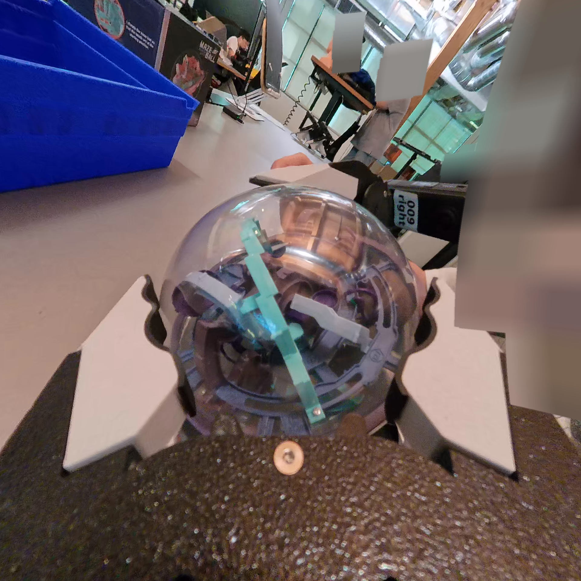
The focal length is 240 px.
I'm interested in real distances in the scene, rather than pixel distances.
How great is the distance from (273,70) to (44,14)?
1088 mm

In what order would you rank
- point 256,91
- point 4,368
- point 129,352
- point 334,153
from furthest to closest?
point 334,153, point 256,91, point 4,368, point 129,352

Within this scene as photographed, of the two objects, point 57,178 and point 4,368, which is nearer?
point 4,368

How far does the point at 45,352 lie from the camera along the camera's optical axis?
0.477ft

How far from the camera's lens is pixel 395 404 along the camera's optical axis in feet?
0.232

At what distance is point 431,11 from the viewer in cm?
372.4

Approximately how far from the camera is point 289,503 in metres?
0.044

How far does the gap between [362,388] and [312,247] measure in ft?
0.231

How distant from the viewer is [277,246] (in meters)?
0.116

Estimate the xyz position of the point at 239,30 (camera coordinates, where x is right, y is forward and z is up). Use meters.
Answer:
(-0.794, 3.797, 4.056)

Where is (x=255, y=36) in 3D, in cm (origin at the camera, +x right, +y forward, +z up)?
(-26.0, 181.4, 188.8)

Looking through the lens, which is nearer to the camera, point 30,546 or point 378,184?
point 30,546

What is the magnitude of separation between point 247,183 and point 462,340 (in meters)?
0.525

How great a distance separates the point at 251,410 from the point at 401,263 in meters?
0.104

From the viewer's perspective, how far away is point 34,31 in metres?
0.306

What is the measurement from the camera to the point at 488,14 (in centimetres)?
288.5

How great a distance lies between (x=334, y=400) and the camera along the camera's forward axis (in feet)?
0.363

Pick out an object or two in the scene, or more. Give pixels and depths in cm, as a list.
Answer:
- dark maze ball box [188, 62]: 46.5 cm
- grey table [78, 235]: 21.2 cm
